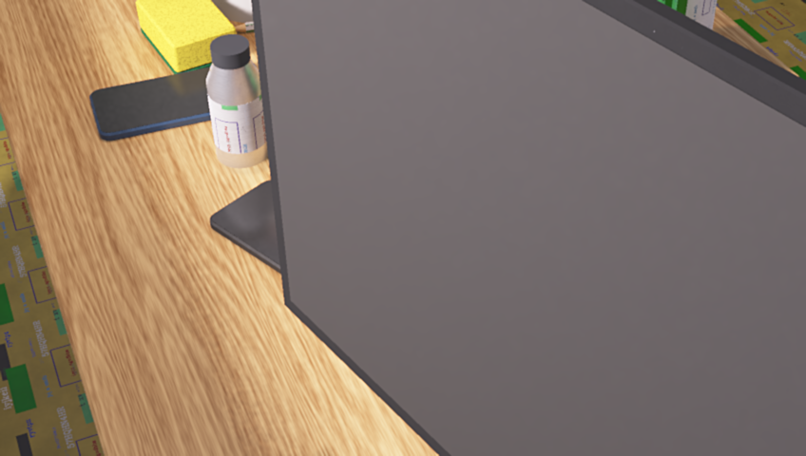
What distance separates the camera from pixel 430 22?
0.499 meters

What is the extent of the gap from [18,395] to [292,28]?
1445mm

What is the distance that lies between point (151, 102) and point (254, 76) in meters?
0.140

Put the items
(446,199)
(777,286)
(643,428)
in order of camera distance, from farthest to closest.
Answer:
(446,199) → (643,428) → (777,286)

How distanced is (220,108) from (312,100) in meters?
0.372

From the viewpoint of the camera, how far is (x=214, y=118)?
3.226 ft

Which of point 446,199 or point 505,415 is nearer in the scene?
point 446,199

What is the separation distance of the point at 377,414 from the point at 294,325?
0.332 feet

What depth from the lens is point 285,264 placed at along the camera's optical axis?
0.731 meters

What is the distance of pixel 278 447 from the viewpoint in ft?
2.589

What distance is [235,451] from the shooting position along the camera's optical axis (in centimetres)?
78.7

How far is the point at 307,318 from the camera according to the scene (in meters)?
0.739

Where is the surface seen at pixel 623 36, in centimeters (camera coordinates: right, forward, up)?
(7.3, 41.1, 6.3)

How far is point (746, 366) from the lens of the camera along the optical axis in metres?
0.431

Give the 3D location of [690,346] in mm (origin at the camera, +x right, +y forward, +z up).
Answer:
(104, 452, -43)

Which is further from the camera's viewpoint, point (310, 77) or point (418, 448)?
point (418, 448)

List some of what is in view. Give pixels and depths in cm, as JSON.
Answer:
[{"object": "bottle", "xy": [236, 104], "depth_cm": 96.5}, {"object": "sponge", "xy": [182, 30], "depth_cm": 109.9}]

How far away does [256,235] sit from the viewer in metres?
0.931
